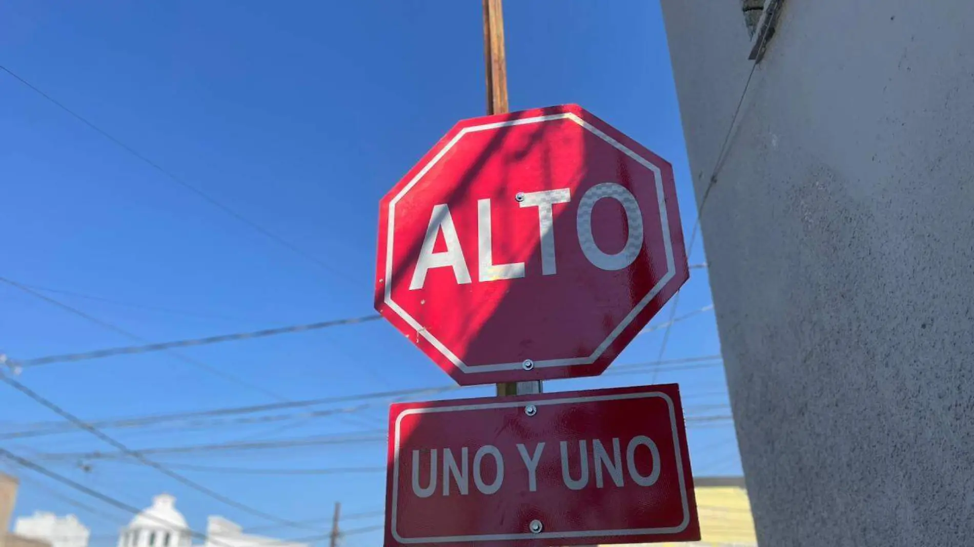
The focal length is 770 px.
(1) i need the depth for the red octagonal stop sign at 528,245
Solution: 1.54 m
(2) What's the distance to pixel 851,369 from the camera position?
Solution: 1.48 m
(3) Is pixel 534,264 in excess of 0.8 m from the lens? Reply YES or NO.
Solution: YES
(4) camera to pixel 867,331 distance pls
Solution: 1.43 m
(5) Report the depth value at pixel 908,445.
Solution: 1.31 m
